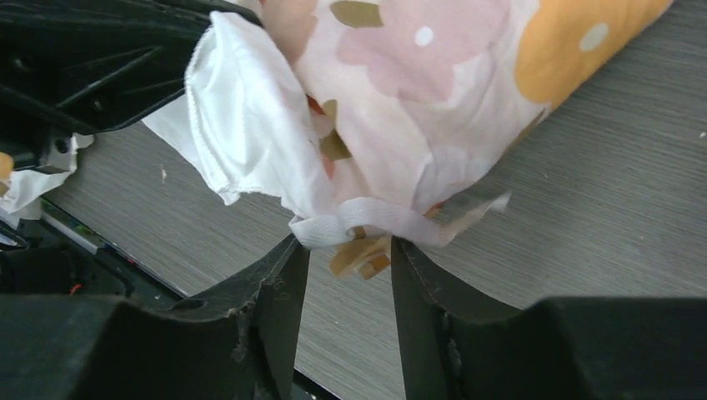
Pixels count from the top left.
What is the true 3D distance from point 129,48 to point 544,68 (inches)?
~6 inches

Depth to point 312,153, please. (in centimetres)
~12 centimetres

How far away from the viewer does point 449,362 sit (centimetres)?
~6 centimetres

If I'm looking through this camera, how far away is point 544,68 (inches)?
~5 inches

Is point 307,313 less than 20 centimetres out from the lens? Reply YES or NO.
NO

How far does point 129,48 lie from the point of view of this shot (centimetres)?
~13 centimetres

